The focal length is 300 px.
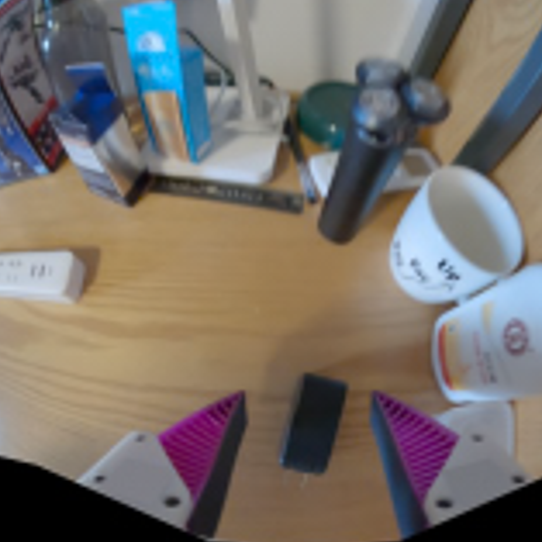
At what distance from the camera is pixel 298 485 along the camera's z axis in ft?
0.613

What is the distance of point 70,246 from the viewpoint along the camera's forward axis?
0.259 metres

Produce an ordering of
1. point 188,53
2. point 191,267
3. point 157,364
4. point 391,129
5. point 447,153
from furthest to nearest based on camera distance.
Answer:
1. point 447,153
2. point 191,267
3. point 157,364
4. point 188,53
5. point 391,129

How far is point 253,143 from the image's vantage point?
0.919 feet

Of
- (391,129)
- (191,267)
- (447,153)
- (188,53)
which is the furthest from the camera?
(447,153)

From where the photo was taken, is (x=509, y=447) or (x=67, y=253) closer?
(x=509, y=447)

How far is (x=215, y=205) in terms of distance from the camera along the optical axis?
279 millimetres

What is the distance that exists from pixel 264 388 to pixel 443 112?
219 mm

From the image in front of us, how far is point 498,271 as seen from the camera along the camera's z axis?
164 mm

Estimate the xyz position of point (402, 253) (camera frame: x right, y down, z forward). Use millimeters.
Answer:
(103, -14, 223)

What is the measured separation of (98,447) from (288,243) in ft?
0.820

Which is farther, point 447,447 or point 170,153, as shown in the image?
point 170,153

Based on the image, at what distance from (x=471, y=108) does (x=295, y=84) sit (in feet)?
0.808

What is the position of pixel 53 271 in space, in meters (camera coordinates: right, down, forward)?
(-0.199, -0.002, 0.219)

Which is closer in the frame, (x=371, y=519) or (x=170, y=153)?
(x=371, y=519)

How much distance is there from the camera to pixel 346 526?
6.69 inches

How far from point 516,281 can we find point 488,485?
132mm

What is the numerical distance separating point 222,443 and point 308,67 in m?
0.429

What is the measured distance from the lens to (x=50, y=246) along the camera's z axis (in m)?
0.258

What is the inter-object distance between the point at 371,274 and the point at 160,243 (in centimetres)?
19.1

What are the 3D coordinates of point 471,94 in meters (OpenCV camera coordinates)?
(0.205, -0.192, 0.225)

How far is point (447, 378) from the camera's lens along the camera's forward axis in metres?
0.198

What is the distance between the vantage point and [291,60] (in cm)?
33.6
